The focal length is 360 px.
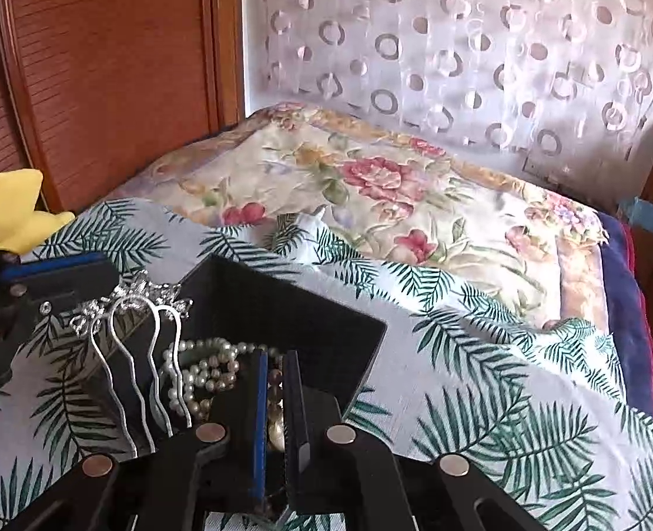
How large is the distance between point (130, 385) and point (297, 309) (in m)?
0.12

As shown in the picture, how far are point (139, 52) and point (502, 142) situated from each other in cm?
172.5

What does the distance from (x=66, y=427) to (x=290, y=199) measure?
779mm

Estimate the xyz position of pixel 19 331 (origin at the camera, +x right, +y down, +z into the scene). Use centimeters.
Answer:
(-10.1, 2.2, 8.7)

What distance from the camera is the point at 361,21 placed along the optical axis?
160.4cm

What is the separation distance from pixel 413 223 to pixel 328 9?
1.50m

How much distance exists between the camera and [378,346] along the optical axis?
0.641 feet

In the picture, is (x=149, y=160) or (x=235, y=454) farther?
(x=149, y=160)

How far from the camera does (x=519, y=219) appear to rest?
96.5 cm

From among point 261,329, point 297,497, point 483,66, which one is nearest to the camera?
point 297,497

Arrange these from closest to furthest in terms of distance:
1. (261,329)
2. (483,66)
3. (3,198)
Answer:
1. (261,329)
2. (3,198)
3. (483,66)

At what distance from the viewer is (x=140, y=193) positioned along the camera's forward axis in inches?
30.64

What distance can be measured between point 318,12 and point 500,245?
161.7 cm

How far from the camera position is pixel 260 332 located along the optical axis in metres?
0.25

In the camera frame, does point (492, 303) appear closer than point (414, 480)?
No

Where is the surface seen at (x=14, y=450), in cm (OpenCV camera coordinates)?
(-21.2, 13.1, 15.6)

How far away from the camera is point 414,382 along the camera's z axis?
0.795 feet

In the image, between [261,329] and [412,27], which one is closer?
[261,329]

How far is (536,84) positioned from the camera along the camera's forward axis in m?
1.43

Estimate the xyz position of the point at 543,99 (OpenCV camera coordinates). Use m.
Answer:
(1.133, -0.825, 1.456)

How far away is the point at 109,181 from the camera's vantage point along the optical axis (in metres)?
0.90

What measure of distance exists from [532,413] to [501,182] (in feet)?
3.50

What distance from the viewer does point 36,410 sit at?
0.18 metres
